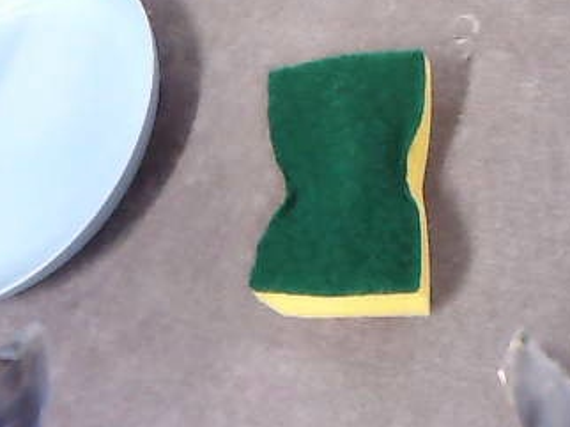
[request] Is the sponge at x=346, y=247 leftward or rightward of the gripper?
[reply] Right.
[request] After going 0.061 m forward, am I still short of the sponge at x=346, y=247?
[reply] Yes
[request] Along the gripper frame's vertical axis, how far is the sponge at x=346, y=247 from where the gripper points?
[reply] Down: 0.049 m.
